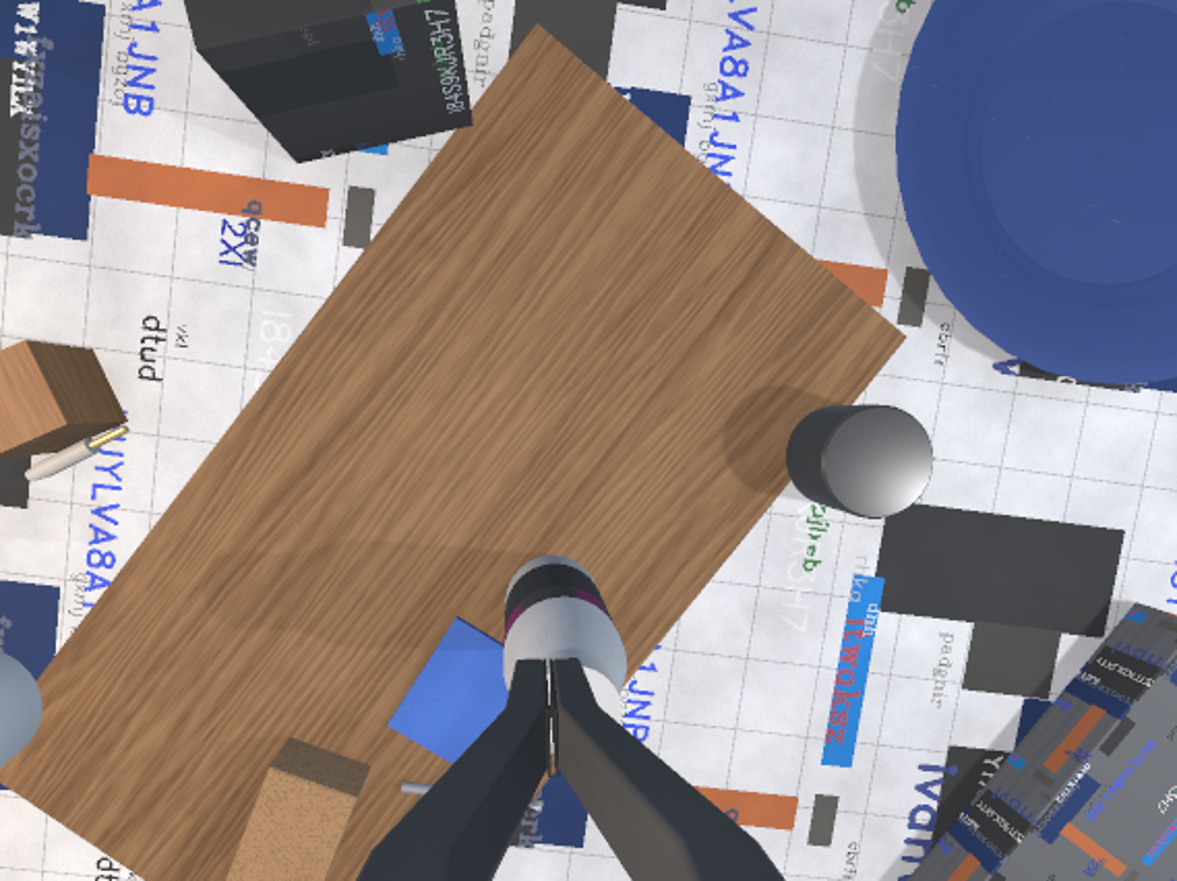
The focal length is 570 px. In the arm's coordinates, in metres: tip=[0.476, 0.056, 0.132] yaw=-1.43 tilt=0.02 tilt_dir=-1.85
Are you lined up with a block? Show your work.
Block: pixel (34, 400)
Where the gripper would land: (532, 555)
Error right in the image ~ -0.201 m
Error up in the image ~ 0.078 m
Image right, in the arm's axes = (cos(yaw), sin(yaw)) = (cos(-1.43), sin(-1.43)) = (0.140, -0.990)
Image up, in the arm's axes = (-sin(yaw), cos(yaw)) = (0.990, 0.140)
Move = error right * image right + error up * image up = -0.201 * (0.140, -0.990) + 0.078 * (0.990, 0.140) = (0.049, 0.210) m
New position = tip + move = (0.476, 0.056) + (0.049, 0.210) = (0.525, 0.266) m
Length of the move = sqrt(0.049**2 + 0.210**2) = 0.216 m
Lined up (within 0.02 m)? 0.216 >= 0.02, so no
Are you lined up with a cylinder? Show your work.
Cylinder: pixel (861, 460)
Where the gripper would land: (532, 555)
Error right in the image ~ 0.142 m
Error up in the image ~ 0.047 m
Image right, in the arm's axes = (cos(yaw), sin(yaw)) = (cos(-1.43), sin(-1.43)) = (0.140, -0.990)
Image up, in the arm's axes = (-sin(yaw), cos(yaw)) = (0.990, 0.140)
Move = error right * image right + error up * image up = 0.142 * (0.140, -0.990) + 0.047 * (0.990, 0.140) = (0.066, -0.134) m
New position = tip + move = (0.476, 0.056) + (0.066, -0.134) = (0.542, -0.078) m
Length of the move = sqrt(0.066**2 + (-0.134)**2) = 0.149 m
Lined up (within 0.02 m)? 0.149 >= 0.02, so no
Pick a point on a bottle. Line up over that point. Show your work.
Bottle: pixel (563, 627)
Where the gripper would land: (532, 555)
Error right in the image ~ 0.008 m
Error up in the image ~ -0.005 m
Image right, in the arm's axes = (cos(yaw), sin(yaw)) = (cos(-1.43), sin(-1.43)) = (0.140, -0.990)
Image up, in the arm's axes = (-sin(yaw), cos(yaw)) = (0.990, 0.140)
Move = error right * image right + error up * image up = 0.008 * (0.140, -0.990) + (-0.005) * (0.990, 0.140) = (-0.004, -0.009) m
New position = tip + move = (0.476, 0.056) + (-0.004, -0.009) = (0.472, 0.047) m
Length of the move = sqrt((-0.004)**2 + (-0.009)**2) = 0.010 m
Lined up before moving (within 0.02 m)? 0.010 < 0.02, so yes
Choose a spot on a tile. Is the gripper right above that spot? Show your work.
Tile: pixel (454, 693)
Where the gripper would land: (532, 555)
Error right in the image ~ -0.039 m
Error up in the image ~ -0.067 m
Image right, in the arm's axes = (cos(yaw), sin(yaw)) = (cos(-1.43), sin(-1.43)) = (0.140, -0.990)
Image up, in the arm's axes = (-sin(yaw), cos(yaw)) = (0.990, 0.140)
Move = error right * image right + error up * image up = -0.039 * (0.140, -0.990) + (-0.067) * (0.990, 0.140) = (-0.072, 0.029) m
New position = tip + move = (0.476, 0.056) + (-0.072, 0.029) = (0.404, 0.085) m
Length of the move = sqrt((-0.072)**2 + 0.029**2) = 0.078 m
Lined up (within 0.02 m)? 0.078 >= 0.02, so no
